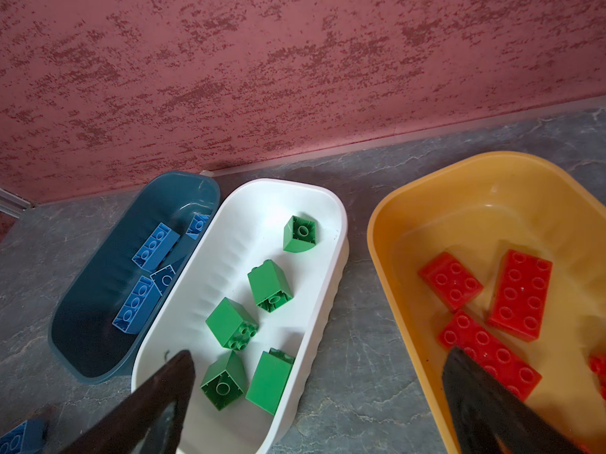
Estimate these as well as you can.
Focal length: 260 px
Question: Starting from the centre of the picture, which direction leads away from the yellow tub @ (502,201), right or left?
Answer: Left

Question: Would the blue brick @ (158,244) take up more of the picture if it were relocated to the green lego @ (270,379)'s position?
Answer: Yes

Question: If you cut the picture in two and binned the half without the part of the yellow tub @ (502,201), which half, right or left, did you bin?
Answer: Left

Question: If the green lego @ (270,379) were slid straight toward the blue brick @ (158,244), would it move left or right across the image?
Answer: Left

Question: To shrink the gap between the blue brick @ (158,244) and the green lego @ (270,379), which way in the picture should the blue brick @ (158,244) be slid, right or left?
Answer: Right

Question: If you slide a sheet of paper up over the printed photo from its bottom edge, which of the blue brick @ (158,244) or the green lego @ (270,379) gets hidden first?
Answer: The green lego

